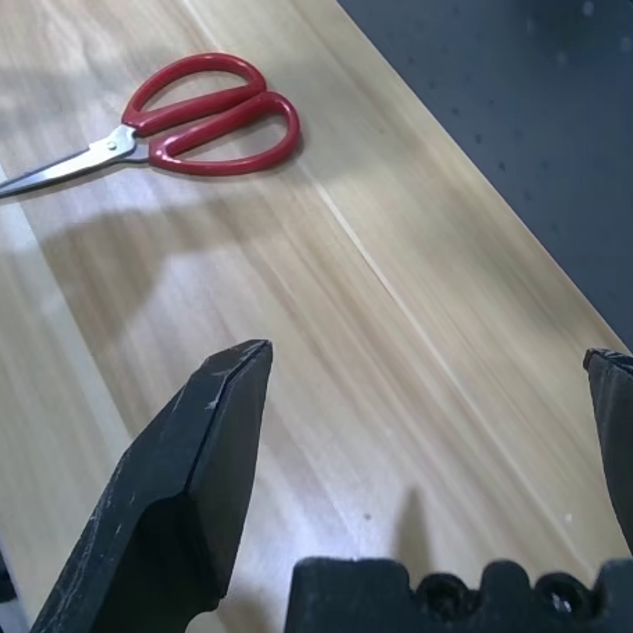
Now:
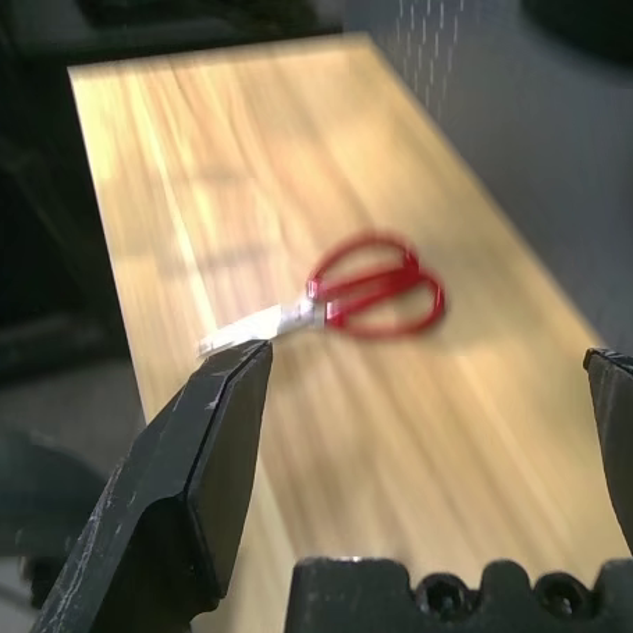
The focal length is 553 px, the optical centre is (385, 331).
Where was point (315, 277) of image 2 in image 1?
[135, 108]
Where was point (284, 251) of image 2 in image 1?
[91, 77]
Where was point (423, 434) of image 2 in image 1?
[280, 276]
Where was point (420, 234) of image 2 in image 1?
[267, 57]
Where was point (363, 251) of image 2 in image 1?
[197, 78]
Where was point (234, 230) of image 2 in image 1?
[18, 52]
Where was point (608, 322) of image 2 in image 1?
[487, 141]
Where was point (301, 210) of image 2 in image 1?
[111, 29]
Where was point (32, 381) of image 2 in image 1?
out of view
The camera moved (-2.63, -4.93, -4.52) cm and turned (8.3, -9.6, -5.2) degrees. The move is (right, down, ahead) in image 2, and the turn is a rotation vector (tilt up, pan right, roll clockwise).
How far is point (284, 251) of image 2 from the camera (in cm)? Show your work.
In image 1: (91, 77)
Lens distortion: small
Corrected for the turn = (91, 77) rotated by (-8.3, 9.6, 5.2) degrees = (230, 163)
Shift in y = 163 - 251 = -88 px
Pixels from centre = 163 - 331 = -168 px
Depth = (focal length * move down - pixels from centre * move ahead) / shift = (553 * (-4.93) - (-168) * (-4.52)) / (-88) = (-2726.29 - 759.36) / (-88) = -3485.65 / (-88) = 39.6 cm
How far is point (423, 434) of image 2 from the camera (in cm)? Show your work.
In image 1: (280, 276)
Lens distortion: small
Corrected for the turn = (280, 276) rotated by (-8.3, 9.6, 5.2) degrees = (376, 352)
Shift in y = 352 - 434 = -82 px
Pixels from centre = 352 - 331 = 21 px
Depth = (focal length * move down - pixels from centre * move ahead) / shift = (553 * (-4.93) - 21 * (-4.52)) / (-82) = (-2726.29 - (-94.92)) / (-82) = -2631.37 / (-82) = 32.1 cm
